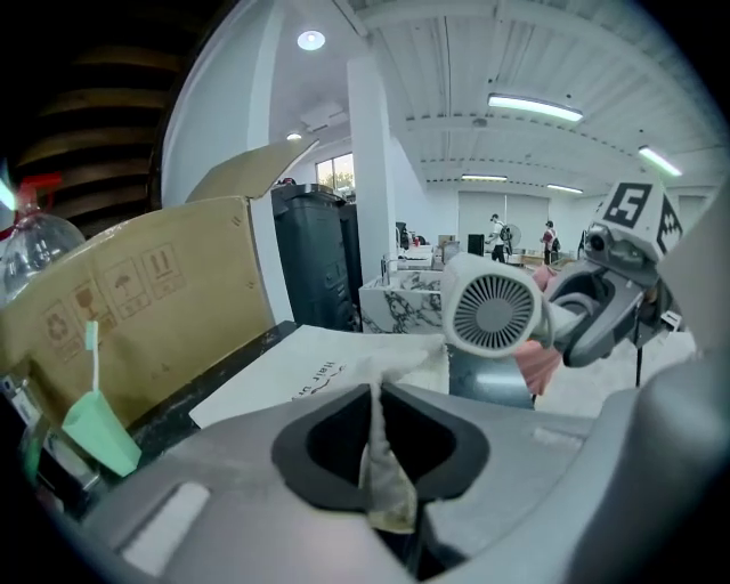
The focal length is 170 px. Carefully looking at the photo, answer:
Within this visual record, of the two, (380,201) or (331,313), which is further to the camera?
(380,201)

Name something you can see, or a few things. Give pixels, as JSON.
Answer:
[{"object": "pinched cloth", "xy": [386, 485]}]

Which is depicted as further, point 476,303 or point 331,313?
point 331,313

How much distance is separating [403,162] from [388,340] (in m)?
4.431

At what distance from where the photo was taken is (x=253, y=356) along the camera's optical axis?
27.7 centimetres

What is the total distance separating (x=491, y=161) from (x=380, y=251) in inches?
157.01

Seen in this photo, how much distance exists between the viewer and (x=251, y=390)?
19.0cm

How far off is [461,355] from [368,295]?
56.8 centimetres

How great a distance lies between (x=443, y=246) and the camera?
449.2 centimetres

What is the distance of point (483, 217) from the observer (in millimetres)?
3956

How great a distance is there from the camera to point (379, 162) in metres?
0.989

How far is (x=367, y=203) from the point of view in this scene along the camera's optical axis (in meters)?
1.117

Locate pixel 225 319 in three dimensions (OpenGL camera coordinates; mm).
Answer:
(-267, -43, -261)

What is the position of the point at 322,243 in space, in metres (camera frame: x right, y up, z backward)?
(-0.259, 0.288, -0.889)

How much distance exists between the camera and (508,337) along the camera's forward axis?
10.5cm

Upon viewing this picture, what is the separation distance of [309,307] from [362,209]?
2.545 feet

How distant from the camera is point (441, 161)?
307.7 centimetres

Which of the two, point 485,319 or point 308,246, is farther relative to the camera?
point 308,246
